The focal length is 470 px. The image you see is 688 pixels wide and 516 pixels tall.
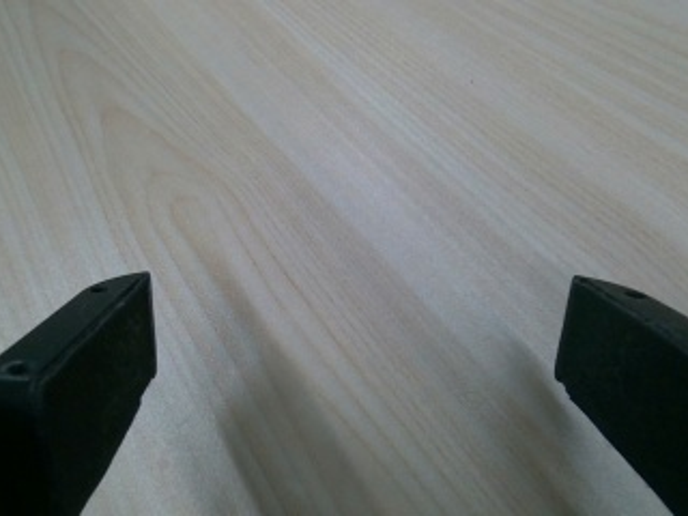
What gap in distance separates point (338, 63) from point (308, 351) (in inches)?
3.90

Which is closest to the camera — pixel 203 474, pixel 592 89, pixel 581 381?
pixel 581 381

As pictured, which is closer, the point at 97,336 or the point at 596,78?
the point at 97,336

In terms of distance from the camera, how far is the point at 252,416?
11.3 cm

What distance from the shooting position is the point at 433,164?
0.455 feet

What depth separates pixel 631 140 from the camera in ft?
0.449

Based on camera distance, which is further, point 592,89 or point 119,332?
point 592,89

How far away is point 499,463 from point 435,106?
0.334 feet

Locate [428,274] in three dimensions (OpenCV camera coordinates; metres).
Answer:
(0.022, 0.004, 0.125)

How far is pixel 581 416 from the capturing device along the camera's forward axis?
0.108 metres

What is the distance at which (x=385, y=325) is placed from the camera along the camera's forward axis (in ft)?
0.393

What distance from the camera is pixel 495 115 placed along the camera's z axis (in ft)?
0.474

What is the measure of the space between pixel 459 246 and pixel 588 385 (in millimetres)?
51

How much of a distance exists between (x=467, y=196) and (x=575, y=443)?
0.066m

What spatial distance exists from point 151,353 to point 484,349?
76 mm

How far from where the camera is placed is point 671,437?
0.066 metres

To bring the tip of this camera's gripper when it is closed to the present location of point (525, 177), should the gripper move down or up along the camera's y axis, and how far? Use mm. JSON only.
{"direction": "up", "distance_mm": 29}

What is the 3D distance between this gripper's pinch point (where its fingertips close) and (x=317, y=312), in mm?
15

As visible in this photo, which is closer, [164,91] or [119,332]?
[119,332]

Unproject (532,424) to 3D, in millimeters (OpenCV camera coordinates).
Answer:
(42, 37, 108)

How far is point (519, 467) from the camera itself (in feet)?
0.342

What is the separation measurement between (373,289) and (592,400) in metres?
0.056

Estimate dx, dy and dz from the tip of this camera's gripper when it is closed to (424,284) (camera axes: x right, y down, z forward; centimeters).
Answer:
(2.0, 0.1, 1.1)

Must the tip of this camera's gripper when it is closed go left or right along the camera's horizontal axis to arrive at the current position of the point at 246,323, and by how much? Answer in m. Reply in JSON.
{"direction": "left", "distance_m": 0.026}

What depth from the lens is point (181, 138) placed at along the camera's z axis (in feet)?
0.495

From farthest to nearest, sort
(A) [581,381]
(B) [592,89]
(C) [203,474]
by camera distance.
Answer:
(B) [592,89] > (C) [203,474] > (A) [581,381]

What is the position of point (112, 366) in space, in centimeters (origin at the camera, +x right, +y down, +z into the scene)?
(-3.7, 1.8, 7.3)
